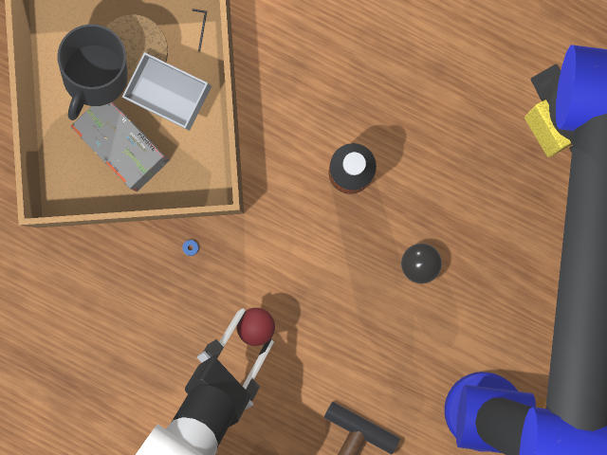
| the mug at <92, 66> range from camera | 1.75 meters |
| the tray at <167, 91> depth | 1.75 meters |
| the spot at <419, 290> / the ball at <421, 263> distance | 0.07 meters |
